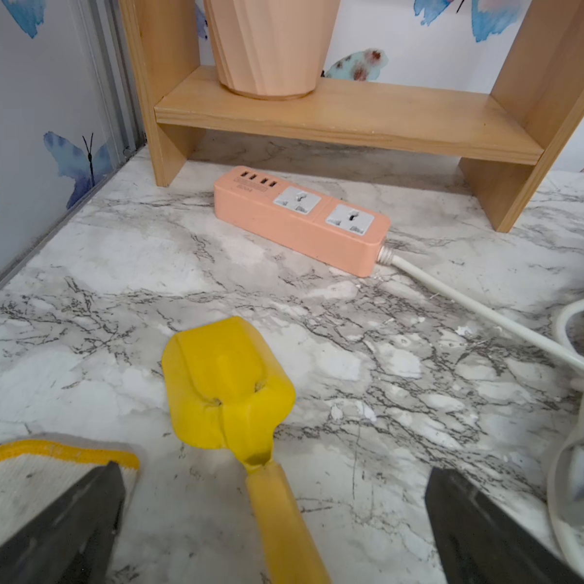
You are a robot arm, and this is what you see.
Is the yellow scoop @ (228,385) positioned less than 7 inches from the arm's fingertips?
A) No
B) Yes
B) Yes

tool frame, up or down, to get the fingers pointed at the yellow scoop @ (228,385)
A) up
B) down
B) down

